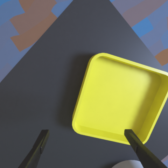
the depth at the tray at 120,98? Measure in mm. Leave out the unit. 209
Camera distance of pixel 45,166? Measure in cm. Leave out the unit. 22.8
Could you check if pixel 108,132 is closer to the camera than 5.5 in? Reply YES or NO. NO
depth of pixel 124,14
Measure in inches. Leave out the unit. 7.2
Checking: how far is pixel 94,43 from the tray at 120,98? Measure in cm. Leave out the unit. 11.2
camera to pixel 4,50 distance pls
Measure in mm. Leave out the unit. 174
